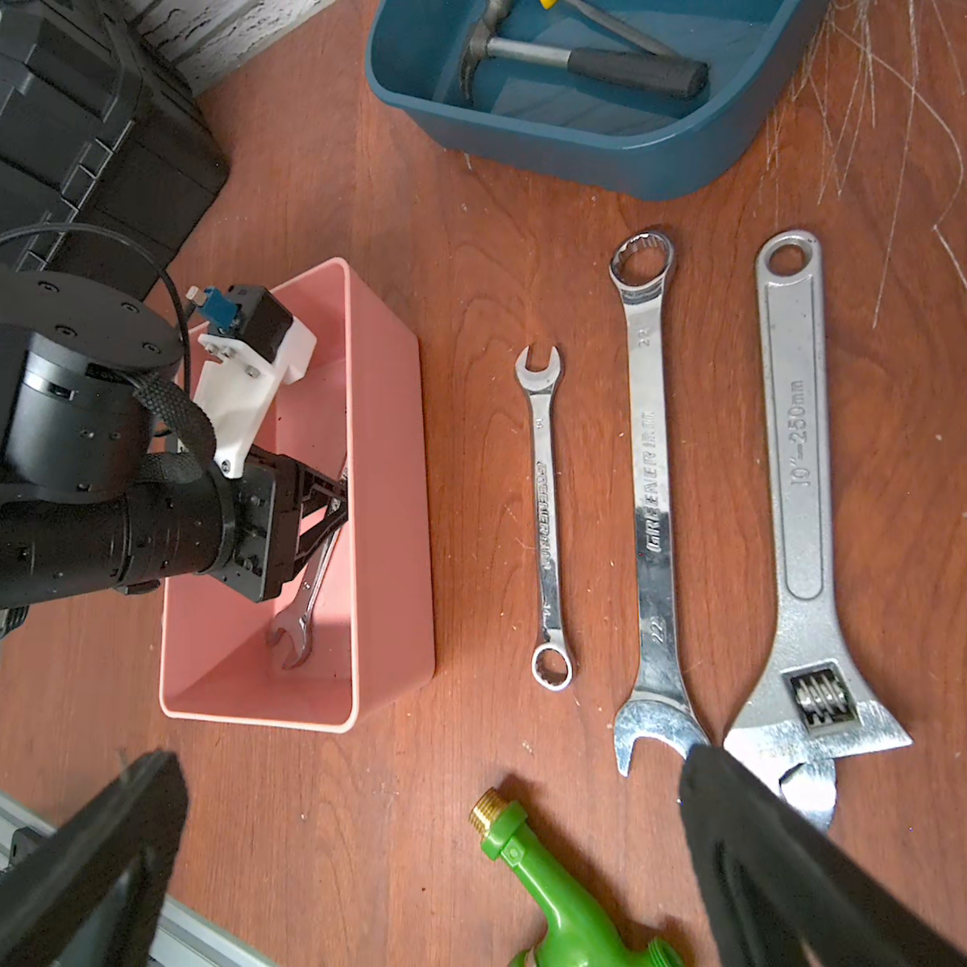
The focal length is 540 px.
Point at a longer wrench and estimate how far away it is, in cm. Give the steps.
Position in the image: (657, 710)
Edges: (626, 241), (661, 741)
Apparent size = √((661 − 626)² + (741 − 241)²) = 501 px
Physical size ≈ 24.0 cm
Distance = focal length × physical size ÷ apparent size = 540 × 24.0 ÷ 501 = 25.9 cm
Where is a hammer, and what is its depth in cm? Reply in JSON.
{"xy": [647, 72], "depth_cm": 29.5}
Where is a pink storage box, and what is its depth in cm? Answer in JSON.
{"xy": [351, 408], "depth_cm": 27.9}
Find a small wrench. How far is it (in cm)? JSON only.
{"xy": [539, 380], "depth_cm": 31.4}
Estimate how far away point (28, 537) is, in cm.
20.0
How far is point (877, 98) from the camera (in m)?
0.248
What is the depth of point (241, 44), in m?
0.537
